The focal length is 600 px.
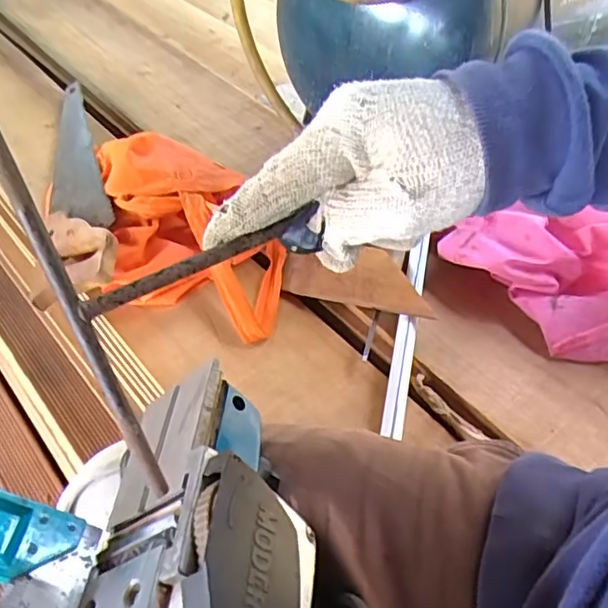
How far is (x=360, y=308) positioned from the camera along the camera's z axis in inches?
26.14

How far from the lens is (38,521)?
1.038ft

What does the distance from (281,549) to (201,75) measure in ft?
3.234

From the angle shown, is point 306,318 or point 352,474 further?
point 306,318

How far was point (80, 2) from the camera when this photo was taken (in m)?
1.365

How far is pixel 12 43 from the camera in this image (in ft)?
3.978

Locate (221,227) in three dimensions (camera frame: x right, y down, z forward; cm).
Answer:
(-4.2, -3.9, 30.3)

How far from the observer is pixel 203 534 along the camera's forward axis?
0.880 ft

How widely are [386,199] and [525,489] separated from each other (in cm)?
21.2

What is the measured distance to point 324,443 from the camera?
404 millimetres

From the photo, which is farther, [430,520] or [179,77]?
[179,77]

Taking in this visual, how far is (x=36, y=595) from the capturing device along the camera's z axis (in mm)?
299

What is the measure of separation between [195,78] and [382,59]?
1.607 ft

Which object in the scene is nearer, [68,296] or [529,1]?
[68,296]

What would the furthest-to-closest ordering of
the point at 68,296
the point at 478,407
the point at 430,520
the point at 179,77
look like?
the point at 179,77 → the point at 478,407 → the point at 430,520 → the point at 68,296

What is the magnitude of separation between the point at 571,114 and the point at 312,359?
406 millimetres

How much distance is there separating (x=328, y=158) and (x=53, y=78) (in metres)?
1.029

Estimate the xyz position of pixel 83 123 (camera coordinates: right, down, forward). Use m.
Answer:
(-0.342, -0.280, 0.928)

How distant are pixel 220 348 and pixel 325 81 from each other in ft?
1.198

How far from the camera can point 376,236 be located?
29.6 cm

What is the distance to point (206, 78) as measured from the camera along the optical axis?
1.078 m

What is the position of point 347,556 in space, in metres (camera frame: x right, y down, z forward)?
(0.025, 0.144, 0.342)

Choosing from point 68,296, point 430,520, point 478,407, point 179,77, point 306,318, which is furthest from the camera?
point 179,77
